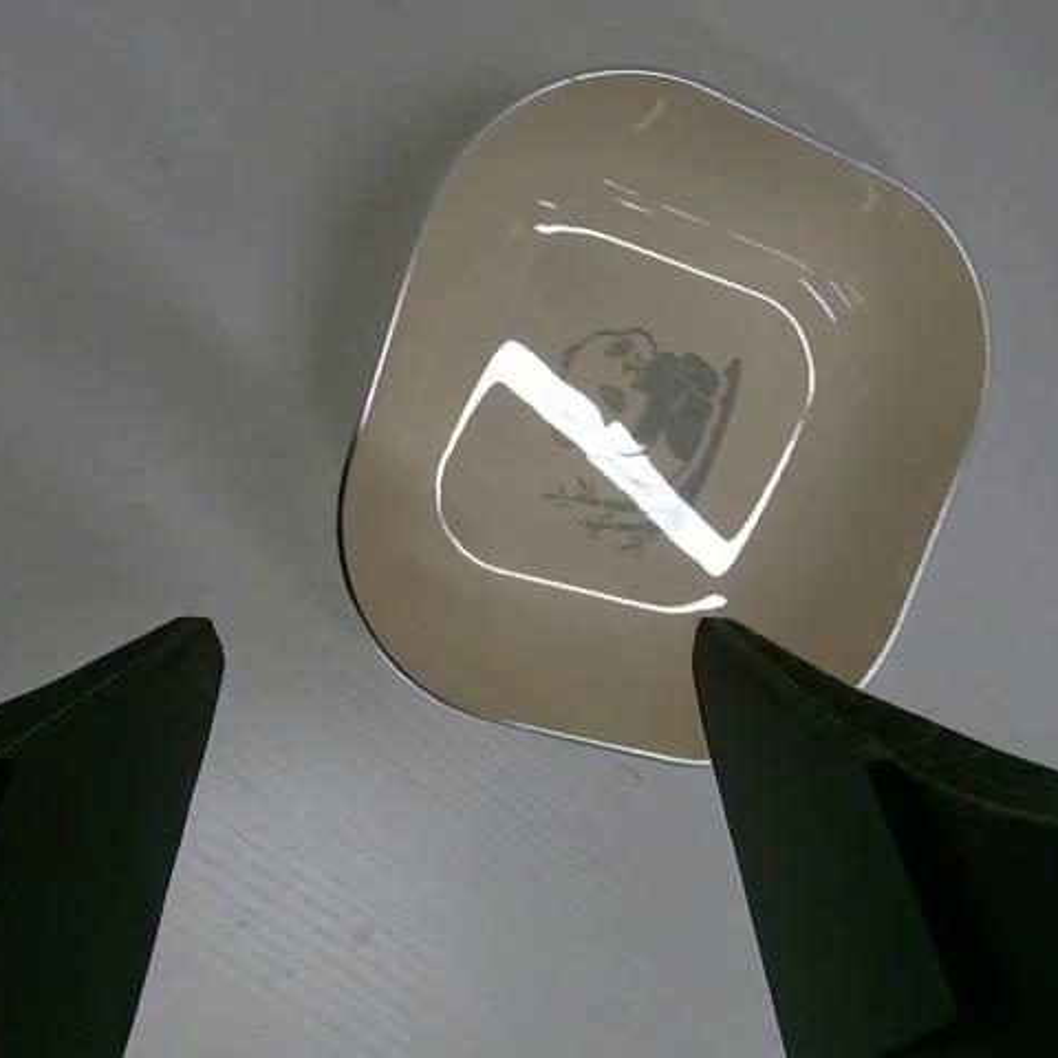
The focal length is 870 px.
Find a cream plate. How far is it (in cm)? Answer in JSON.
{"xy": [679, 386], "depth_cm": 22.2}
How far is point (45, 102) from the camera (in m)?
0.179
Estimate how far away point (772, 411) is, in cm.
22.7
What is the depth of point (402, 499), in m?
0.207
